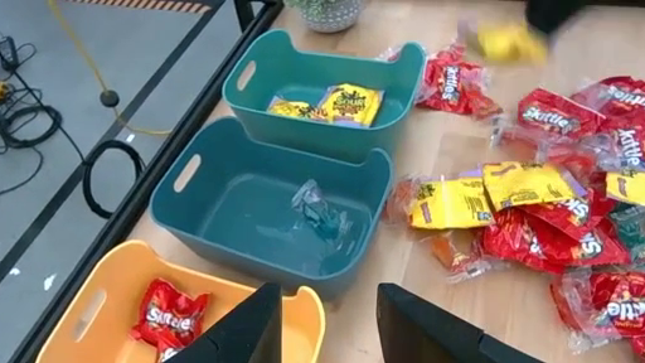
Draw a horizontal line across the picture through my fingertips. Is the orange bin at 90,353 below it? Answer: Yes.
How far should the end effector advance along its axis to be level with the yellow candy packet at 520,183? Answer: 28.5 centimeters.
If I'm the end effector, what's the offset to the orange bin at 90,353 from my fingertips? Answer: 19.1 centimeters to the left, 16.3 centimeters down and 19.4 centimeters forward to get there.
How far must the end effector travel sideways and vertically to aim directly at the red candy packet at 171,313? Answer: Just 12.8 centimeters to the left and 14.3 centimeters down.
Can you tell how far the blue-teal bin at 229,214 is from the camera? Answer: Roughly 44.9 centimeters.
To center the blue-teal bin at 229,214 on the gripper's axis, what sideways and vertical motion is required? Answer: Aligning the claw with the blue-teal bin at 229,214 in the end effector's frame takes 8.8 centimeters to the left and 8.2 centimeters down.
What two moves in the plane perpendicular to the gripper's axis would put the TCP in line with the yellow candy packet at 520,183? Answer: In the tool frame, pointing the fingers straight at the yellow candy packet at 520,183 calls for a shift of 20.1 centimeters to the right and 3.5 centimeters down.
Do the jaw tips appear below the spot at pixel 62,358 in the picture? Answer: No.
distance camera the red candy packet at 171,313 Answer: Its depth is about 37.4 centimeters.
